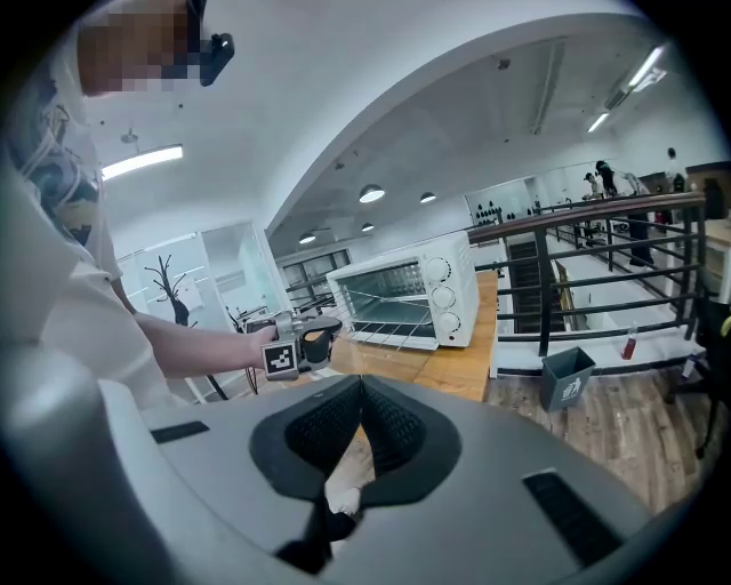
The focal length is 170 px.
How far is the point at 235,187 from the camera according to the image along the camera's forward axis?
7.830ft

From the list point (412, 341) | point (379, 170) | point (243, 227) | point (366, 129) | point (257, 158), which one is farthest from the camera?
point (379, 170)

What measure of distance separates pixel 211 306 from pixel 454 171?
6668 millimetres

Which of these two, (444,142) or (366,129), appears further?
(444,142)

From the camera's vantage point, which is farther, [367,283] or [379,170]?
[379,170]

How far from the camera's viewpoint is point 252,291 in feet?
12.698

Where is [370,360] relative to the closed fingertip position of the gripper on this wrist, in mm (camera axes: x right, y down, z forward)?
(27, 162, 381)

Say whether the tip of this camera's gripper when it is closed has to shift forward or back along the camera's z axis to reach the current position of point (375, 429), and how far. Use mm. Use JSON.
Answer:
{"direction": "back", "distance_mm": 20}

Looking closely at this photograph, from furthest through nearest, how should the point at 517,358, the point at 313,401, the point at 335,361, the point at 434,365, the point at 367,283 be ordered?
1. the point at 517,358
2. the point at 367,283
3. the point at 335,361
4. the point at 434,365
5. the point at 313,401

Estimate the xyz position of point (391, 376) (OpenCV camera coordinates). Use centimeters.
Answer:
(6.8, 21.8, 39.5)

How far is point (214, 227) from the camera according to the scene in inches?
86.36

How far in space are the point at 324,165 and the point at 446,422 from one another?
2.235 metres

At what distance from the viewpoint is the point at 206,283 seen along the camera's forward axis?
7.108 ft

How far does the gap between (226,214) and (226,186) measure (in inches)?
20.95

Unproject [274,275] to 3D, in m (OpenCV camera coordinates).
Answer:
(-1.621, -0.225, 2.923)

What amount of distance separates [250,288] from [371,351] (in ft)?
14.335

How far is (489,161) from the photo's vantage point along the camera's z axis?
3592 millimetres

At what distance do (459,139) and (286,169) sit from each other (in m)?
3.788

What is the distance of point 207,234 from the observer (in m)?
2.245

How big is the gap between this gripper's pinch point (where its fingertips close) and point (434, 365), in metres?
0.352

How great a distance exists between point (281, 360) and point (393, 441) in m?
0.227

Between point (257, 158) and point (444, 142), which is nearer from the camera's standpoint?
point (257, 158)

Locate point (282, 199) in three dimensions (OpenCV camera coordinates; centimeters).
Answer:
(-117.5, -128.9, 219.8)

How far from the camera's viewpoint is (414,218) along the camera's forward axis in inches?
234.96

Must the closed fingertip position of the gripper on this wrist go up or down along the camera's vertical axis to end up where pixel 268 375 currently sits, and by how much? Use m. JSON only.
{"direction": "down", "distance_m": 0.082}

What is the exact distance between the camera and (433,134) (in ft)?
8.806

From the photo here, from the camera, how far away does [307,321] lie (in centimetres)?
33.9
